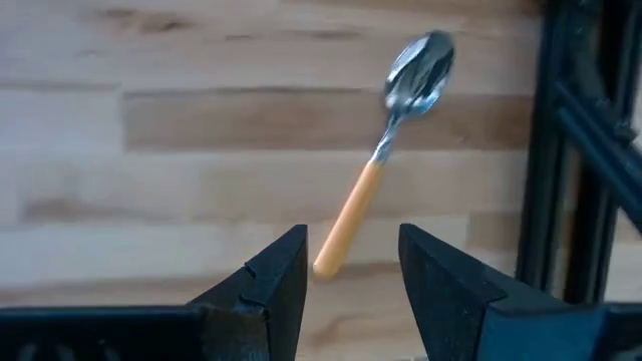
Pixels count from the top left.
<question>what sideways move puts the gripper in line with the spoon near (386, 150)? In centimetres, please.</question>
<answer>right by 3.4 centimetres</answer>
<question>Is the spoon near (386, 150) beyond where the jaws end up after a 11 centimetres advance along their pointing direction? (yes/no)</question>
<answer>yes</answer>
